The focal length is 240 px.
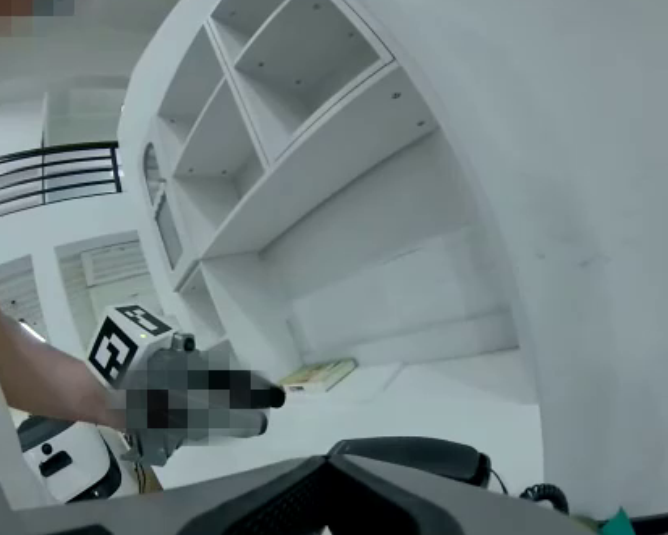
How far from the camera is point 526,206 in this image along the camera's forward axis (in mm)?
410

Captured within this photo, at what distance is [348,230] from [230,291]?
0.398m

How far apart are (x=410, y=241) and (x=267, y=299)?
496 mm

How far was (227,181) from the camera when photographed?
87.7cm

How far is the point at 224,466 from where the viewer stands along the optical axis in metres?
0.358

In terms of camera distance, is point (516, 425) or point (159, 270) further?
point (159, 270)

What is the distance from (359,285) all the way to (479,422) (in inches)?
17.33

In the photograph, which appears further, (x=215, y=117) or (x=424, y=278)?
(x=215, y=117)

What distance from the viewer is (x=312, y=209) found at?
0.708 m

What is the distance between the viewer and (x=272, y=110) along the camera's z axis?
0.523 metres

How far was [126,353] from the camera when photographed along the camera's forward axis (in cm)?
16.0

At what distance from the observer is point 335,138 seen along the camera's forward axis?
430mm

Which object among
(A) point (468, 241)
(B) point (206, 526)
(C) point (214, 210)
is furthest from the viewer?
(C) point (214, 210)

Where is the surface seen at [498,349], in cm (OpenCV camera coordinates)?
(36.0, 16.2, 44.8)

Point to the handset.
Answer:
(413, 458)

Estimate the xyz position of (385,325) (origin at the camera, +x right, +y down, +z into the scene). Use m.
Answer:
(0.136, 0.148, 0.615)

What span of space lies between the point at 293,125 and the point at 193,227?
0.430 m

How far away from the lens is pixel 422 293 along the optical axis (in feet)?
1.807
